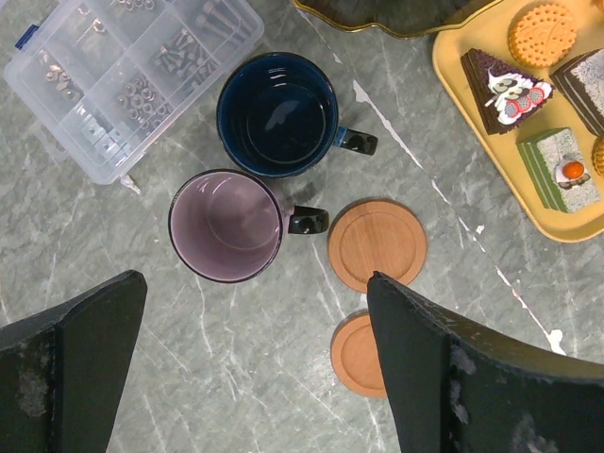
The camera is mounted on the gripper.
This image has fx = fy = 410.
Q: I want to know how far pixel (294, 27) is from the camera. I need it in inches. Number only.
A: 14.2
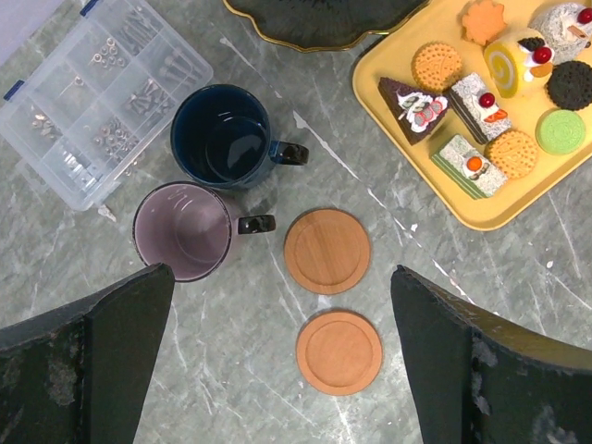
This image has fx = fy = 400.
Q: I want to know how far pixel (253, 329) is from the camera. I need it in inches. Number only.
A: 17.0
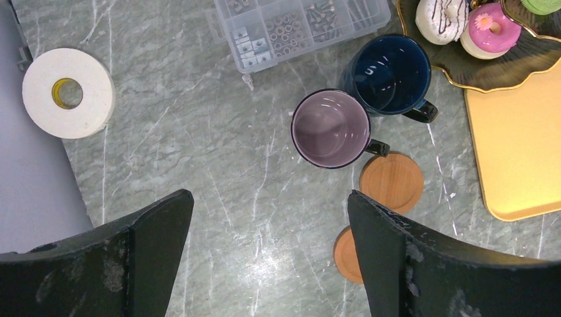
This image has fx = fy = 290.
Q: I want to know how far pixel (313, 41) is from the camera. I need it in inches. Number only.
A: 14.1
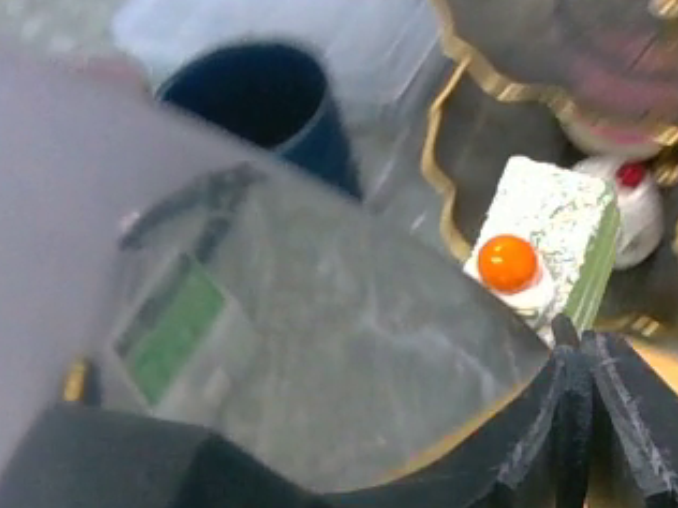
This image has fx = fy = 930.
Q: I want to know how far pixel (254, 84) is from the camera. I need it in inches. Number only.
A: 19.7
